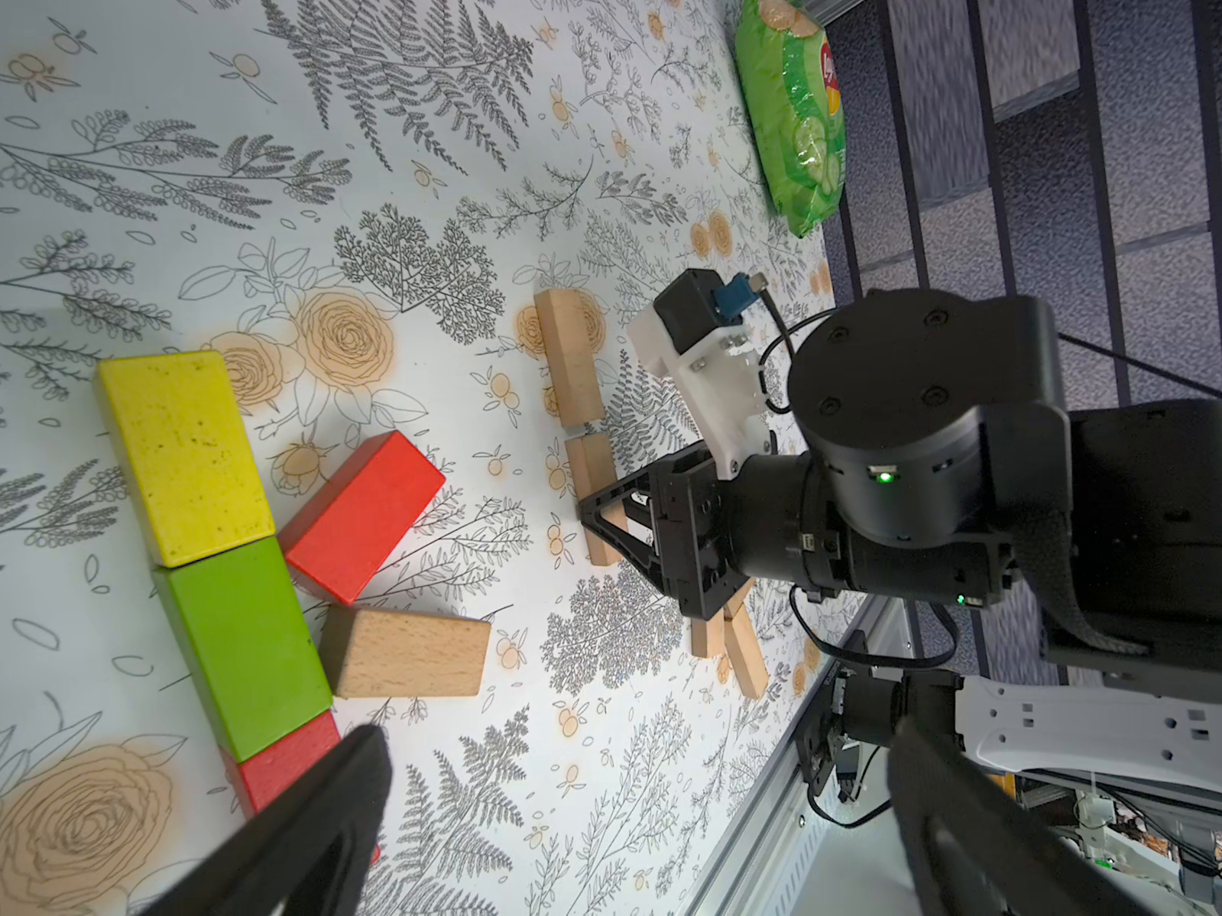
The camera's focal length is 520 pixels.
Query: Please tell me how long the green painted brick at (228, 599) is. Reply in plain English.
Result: Probably 60 millimetres.
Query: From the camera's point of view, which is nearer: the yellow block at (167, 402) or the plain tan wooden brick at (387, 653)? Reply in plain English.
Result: The yellow block is the nearer one.
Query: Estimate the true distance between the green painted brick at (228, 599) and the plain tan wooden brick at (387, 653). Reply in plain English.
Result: Roughly 56 millimetres.
